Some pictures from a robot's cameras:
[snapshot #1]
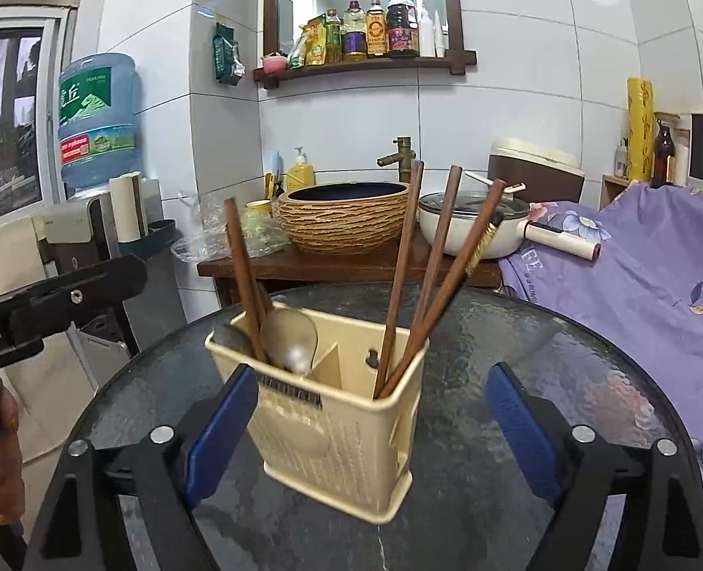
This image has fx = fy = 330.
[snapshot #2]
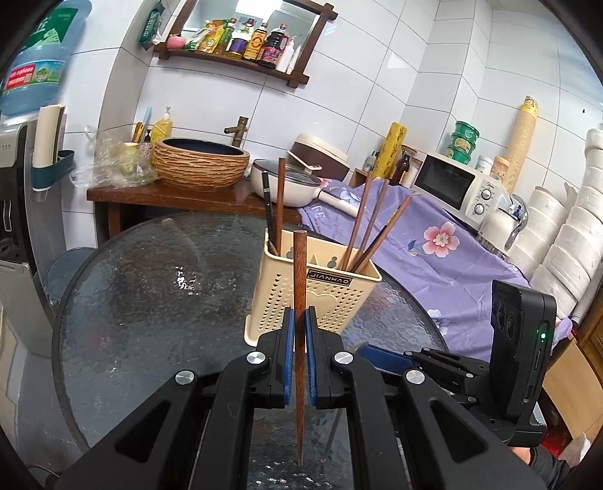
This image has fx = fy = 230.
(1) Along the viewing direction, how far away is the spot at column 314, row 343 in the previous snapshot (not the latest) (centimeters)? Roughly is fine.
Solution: Approximately 25 cm.
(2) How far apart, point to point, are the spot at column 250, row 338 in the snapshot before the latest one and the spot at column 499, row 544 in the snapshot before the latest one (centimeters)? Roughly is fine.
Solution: About 26 cm apart.
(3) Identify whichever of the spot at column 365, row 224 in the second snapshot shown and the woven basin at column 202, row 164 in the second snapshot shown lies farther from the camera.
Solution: My answer is the spot at column 365, row 224 in the second snapshot shown.
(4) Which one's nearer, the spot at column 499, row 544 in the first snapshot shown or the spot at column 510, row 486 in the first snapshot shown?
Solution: The spot at column 499, row 544 in the first snapshot shown is in front.
